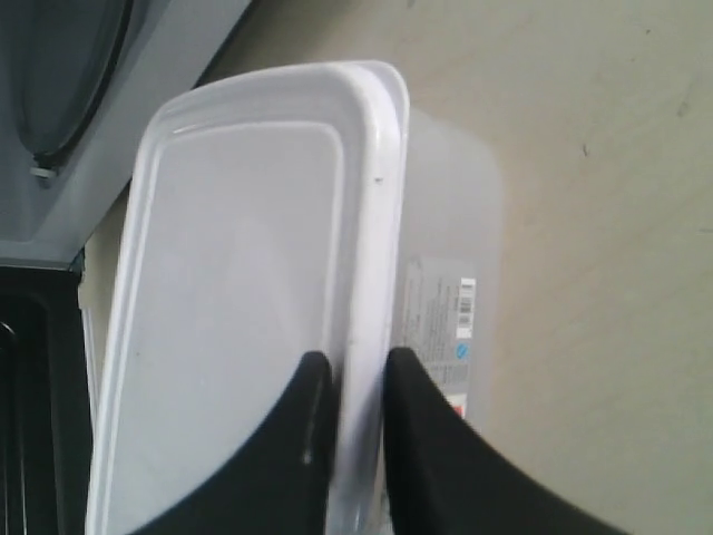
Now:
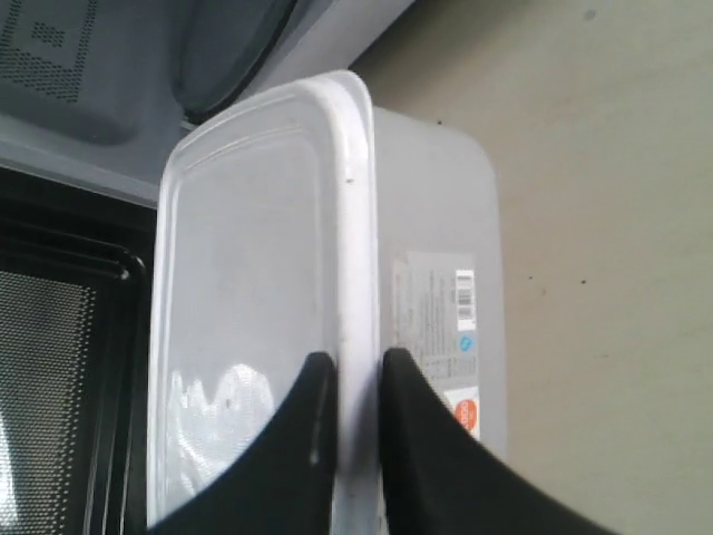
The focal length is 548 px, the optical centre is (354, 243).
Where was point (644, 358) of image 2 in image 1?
[506, 333]
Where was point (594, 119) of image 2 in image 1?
[428, 106]
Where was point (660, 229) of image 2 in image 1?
[500, 204]
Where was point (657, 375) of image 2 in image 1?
[519, 347]
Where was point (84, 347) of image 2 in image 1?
out of view
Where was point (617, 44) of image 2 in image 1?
[437, 28]
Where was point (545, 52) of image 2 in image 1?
[376, 45]
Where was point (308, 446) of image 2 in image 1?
on the gripper
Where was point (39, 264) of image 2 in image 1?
out of view
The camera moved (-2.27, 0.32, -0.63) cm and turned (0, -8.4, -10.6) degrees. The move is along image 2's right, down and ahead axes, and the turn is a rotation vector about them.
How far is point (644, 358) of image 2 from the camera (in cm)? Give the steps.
Match in image 1: (506, 333)
Lens distortion: small
With the camera's turn undone = (506, 333) rotated by (0, 8.4, 10.6) degrees = (576, 373)
Parallax in x = 576 - 644 = -68 px
Pixels from centre = 576 - 354 = 222 px
Depth = (focal length * move right - pixels from centre * move ahead) / parallax = (548 * (-2.27) - 222 * (-0.63)) / (-68) = (-1243.96 - (-139.86)) / (-68) = -1104.1 / (-68) = 16.2 cm
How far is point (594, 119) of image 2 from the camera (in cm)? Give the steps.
Match in image 1: (428, 106)
Lens distortion: small
With the camera's turn undone = (428, 106) rotated by (0, 8.4, 10.6) degrees = (537, 125)
Parallax in x = 537 - 594 = -57 px
Pixels from centre = 537 - 354 = 183 px
Depth = (focal length * move right - pixels from centre * move ahead) / parallax = (548 * (-2.27) - 183 * (-0.63)) / (-57) = (-1243.96 - (-115.29)) / (-57) = -1128.67 / (-57) = 19.8 cm
